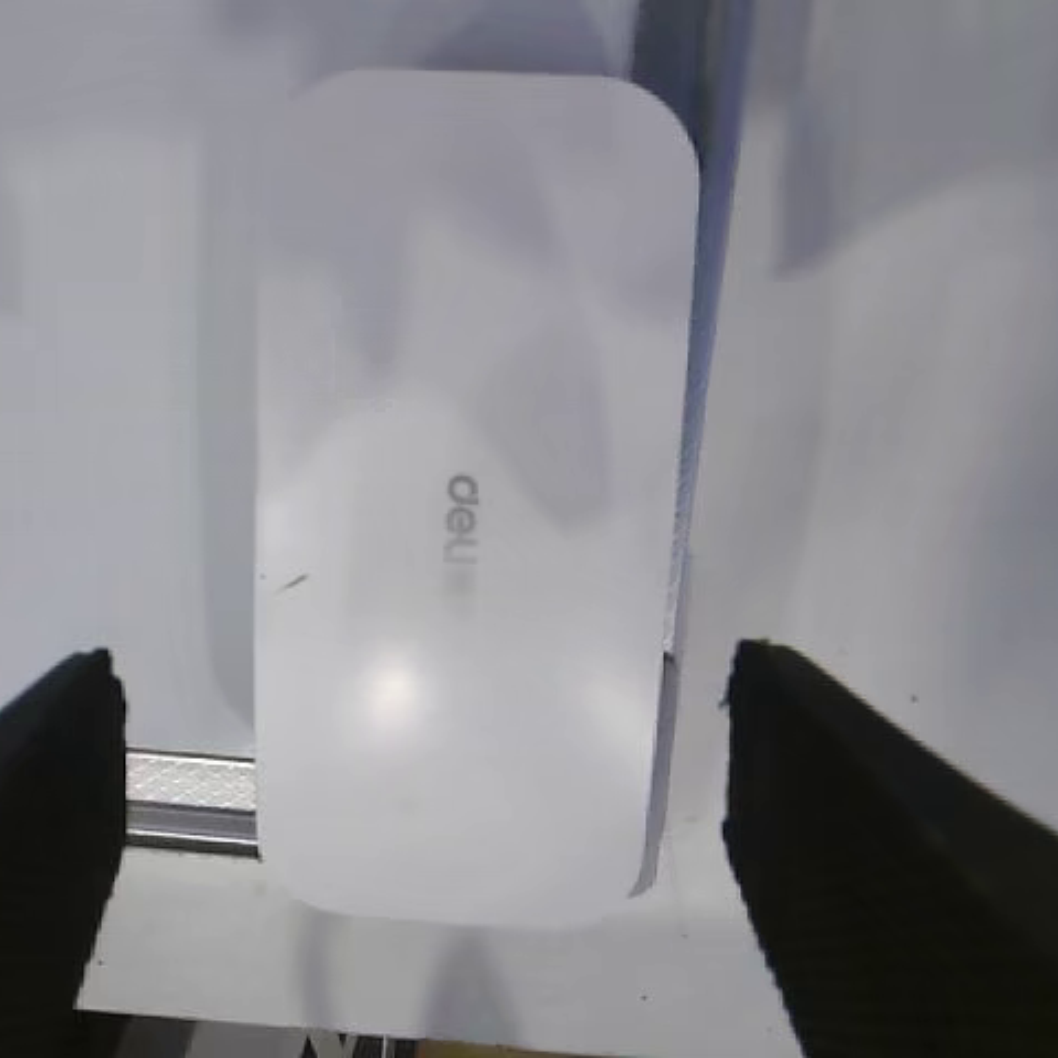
Prompt: Please tell me the depth of the glossy white round-cornered eraser as seen from the camera. [centimetres] A rough figure will do. Write numbers in words.
Response: Fifteen centimetres

Prompt: How long is the glossy white round-cornered eraser from one end to the other? [centimetres] A rough figure will do. Write numbers in words.
Response: Thirteen centimetres

Prompt: Ignore everything else; how wide is the glossy white round-cornered eraser? [centimetres] A rough figure will do. Write numbers in words.
Response: Six centimetres

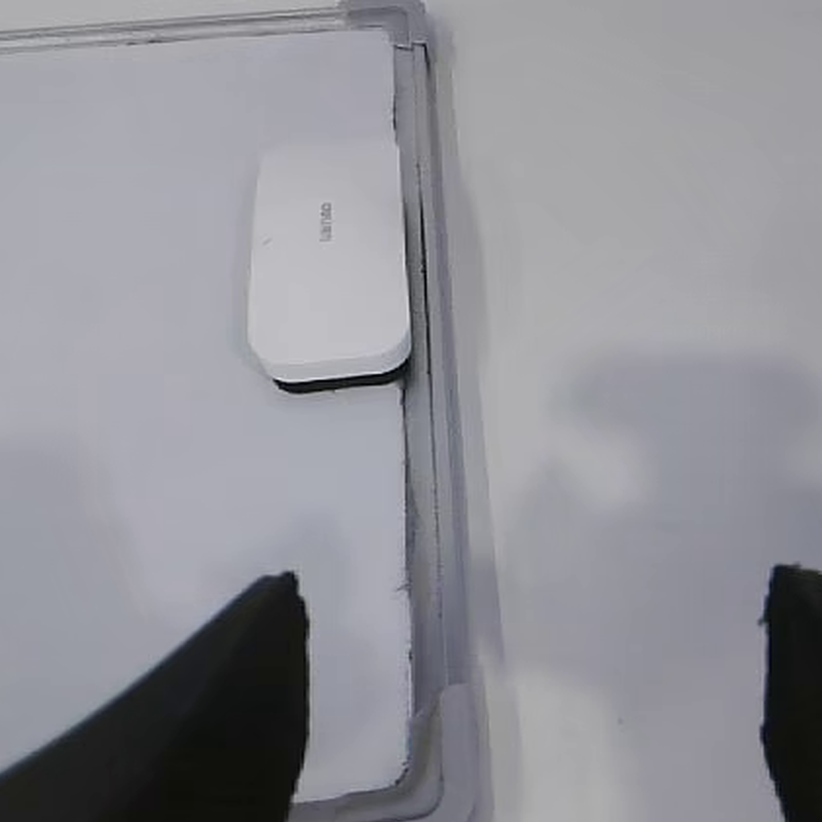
Prompt: Please tell me the depth of the white eraser as seen from the camera. [centimetres] A rough figure will do. Write numbers in words.
Response: Thirty-seven centimetres

Prompt: Ignore everything else; how wide is the white eraser? [centimetres] A rough figure will do. Write numbers in words.
Response: Six centimetres

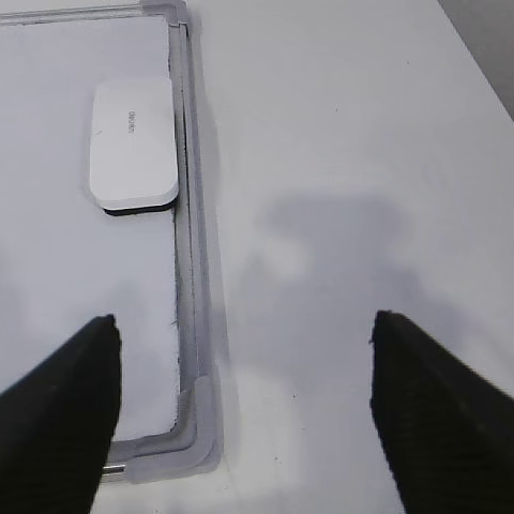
Prompt: Please tell me the depth of the white eraser as seen from the camera. [centimetres] A rough figure will do. Write numbers in words.
Response: Thirty-seven centimetres

